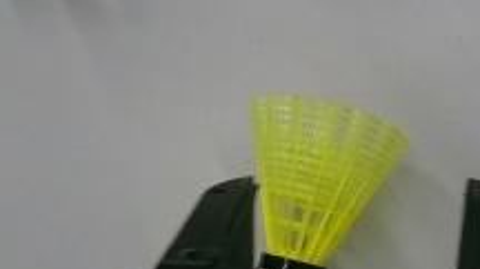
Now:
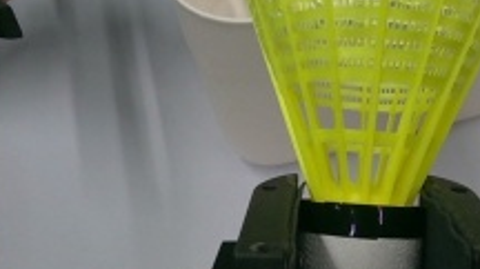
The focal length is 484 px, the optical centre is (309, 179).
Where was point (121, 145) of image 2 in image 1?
out of view
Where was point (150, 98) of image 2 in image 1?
out of view
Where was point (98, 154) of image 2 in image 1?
out of view
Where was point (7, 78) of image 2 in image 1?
out of view
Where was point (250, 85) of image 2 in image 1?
out of view
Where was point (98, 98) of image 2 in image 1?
out of view
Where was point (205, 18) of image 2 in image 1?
out of view
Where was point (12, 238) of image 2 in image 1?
out of view
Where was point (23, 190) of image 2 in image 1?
out of view
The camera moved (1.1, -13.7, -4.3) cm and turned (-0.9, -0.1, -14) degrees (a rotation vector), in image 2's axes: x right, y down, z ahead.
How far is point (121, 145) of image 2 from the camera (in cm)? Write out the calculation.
Match in image 1: out of view, so can't triangulate
Depth by eye ≈ 33.7 cm
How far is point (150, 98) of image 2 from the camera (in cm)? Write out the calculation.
Match in image 1: out of view, so can't triangulate
Depth by eye ≈ 35.4 cm
